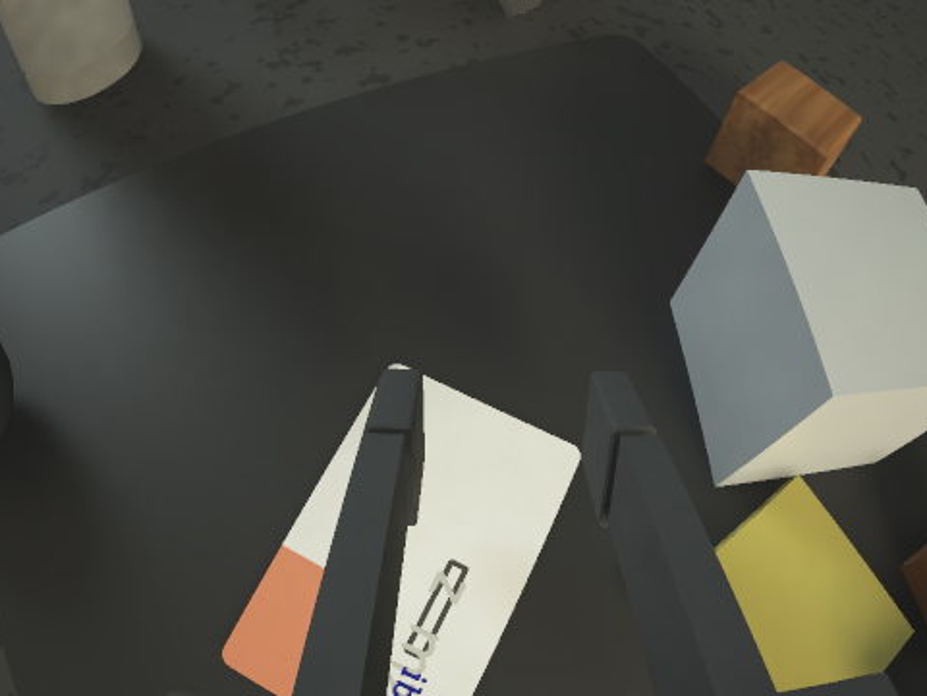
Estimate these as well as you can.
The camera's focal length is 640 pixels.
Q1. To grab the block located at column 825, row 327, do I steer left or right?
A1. right

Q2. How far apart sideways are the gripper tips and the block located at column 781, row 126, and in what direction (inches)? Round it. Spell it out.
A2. four inches to the right

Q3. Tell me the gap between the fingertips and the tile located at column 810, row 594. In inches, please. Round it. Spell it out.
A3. four inches

